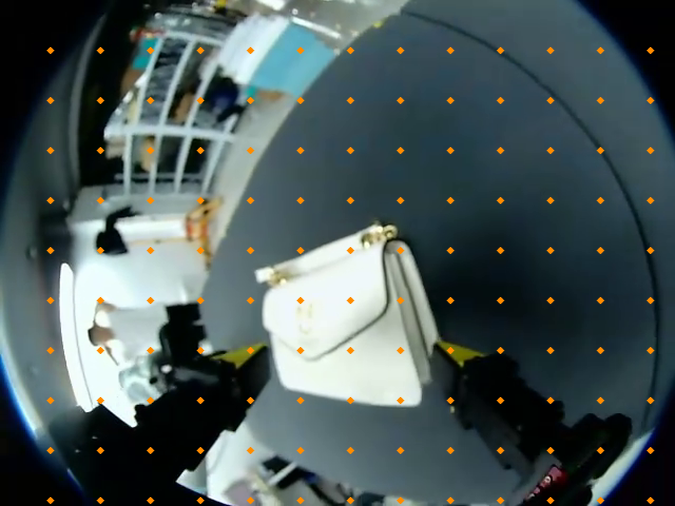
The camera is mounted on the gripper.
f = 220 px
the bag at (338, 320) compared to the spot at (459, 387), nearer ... The spot at (459, 387)
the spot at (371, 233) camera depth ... 20.2 centimeters
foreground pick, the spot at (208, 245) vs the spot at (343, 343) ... The spot at (343, 343)
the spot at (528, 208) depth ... 12.8 centimeters
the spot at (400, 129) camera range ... 19.3 centimeters
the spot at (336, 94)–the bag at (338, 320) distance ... 28.3 centimeters
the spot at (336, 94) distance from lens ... 24.2 centimeters
